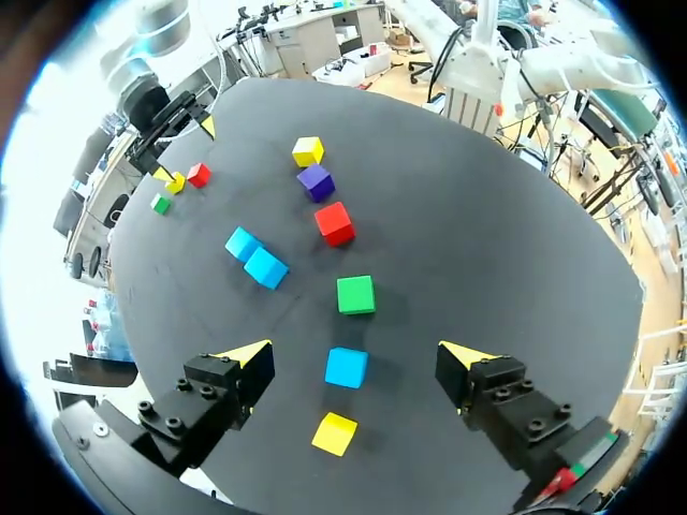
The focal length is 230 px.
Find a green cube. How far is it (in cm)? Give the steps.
Position in the image: (354, 295)
Endpoints: (337, 297), (374, 293)
Apparent size = sqrt((374 - 337)^2 + (297 - 293)^2) = 37 px
Physical size ≈ 3.2 cm
Depth = focal length * physical size / apparent size = 230 * 3.2 / 37 = 19.9 cm
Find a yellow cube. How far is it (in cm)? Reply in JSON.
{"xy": [334, 435], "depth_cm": 15.5}
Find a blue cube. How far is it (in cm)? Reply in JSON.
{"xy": [346, 368], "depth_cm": 17.5}
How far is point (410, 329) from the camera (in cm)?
20.5
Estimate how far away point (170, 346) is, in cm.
23.9
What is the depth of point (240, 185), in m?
0.30
